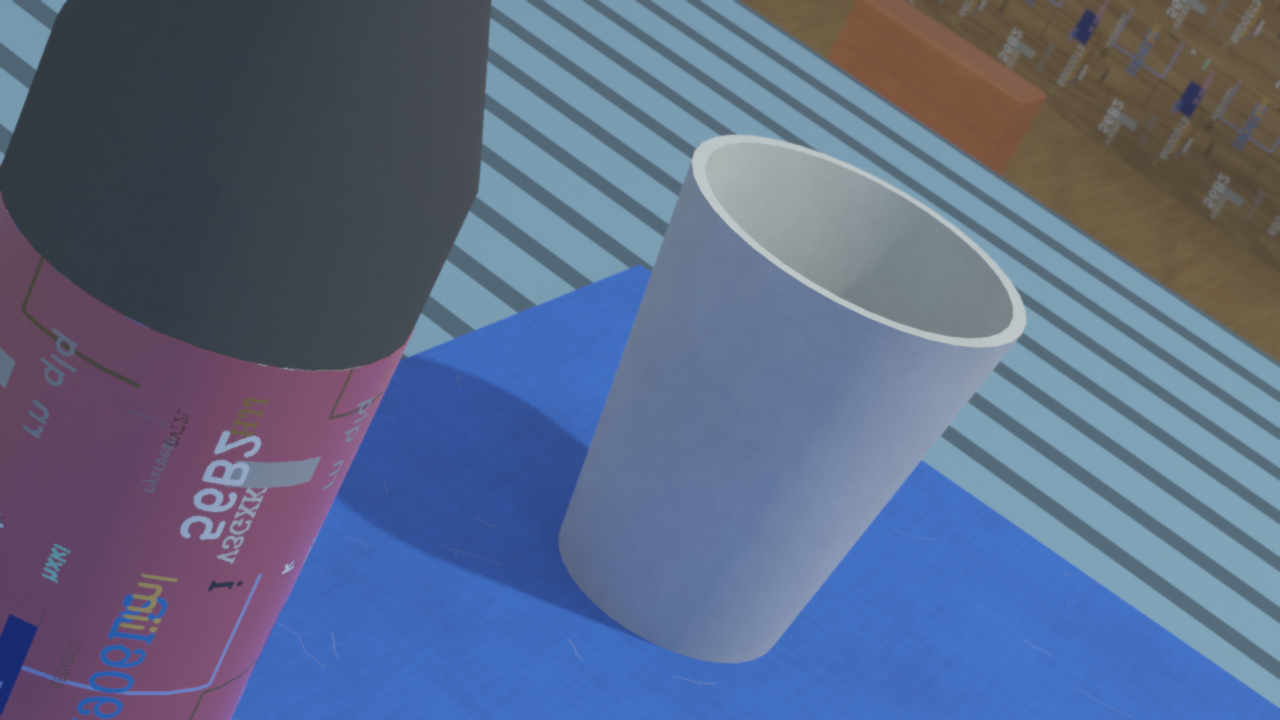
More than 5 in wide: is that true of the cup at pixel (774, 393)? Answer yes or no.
no
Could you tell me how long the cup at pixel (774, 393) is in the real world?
4.4 in
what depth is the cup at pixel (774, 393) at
19.4 in
